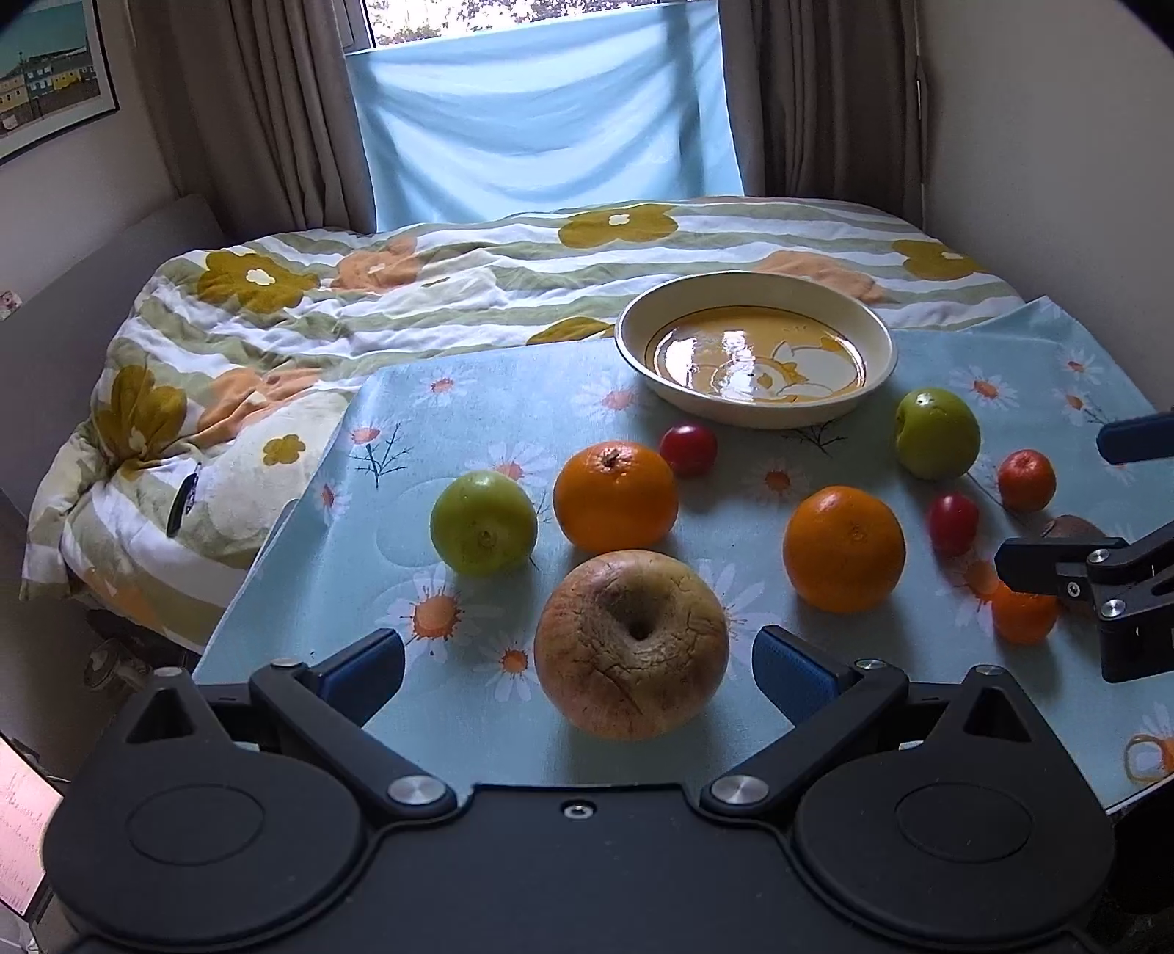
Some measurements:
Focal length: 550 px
depth from camera, the cream bowl at <632, 346> vs the wrinkled yellowish apple at <632, 643>: farther
Vertical direction of the wrinkled yellowish apple at <632, 643> from the cream bowl at <632, 346> in the frame: down
Looking at the image, the daisy-print cloth at <470, 434> is positioned relative to the wrinkled yellowish apple at <632, 643> in this vertical direction: up.
